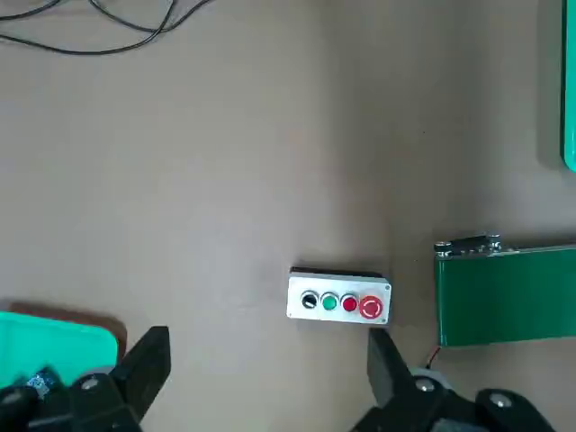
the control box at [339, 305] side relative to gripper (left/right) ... Right
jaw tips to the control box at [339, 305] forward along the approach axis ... 406 mm
